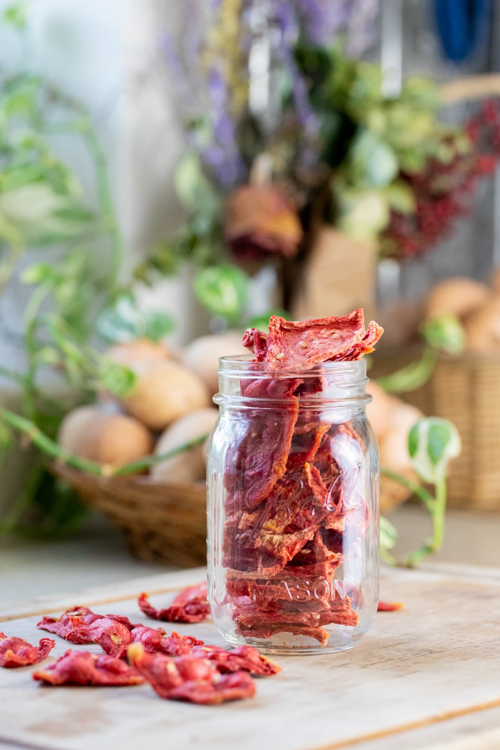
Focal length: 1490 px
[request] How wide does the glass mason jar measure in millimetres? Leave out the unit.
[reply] 78
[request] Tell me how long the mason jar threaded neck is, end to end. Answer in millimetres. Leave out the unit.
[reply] 68
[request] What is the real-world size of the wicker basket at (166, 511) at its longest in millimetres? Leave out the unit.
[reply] 228
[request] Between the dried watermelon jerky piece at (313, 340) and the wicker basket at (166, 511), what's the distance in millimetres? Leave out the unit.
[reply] 278
